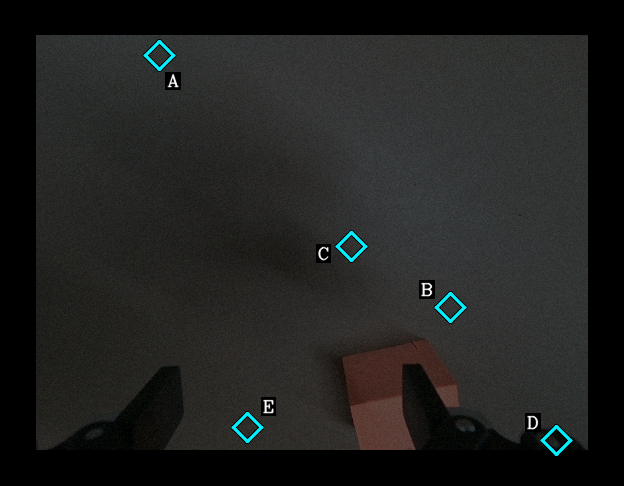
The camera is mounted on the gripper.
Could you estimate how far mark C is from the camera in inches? 10.1in.
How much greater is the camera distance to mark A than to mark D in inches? 5.5in.
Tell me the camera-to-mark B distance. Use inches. 10.3in.
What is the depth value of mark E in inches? 11.2in.
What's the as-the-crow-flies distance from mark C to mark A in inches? 6.8in.
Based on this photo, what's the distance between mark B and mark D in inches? 6.8in.
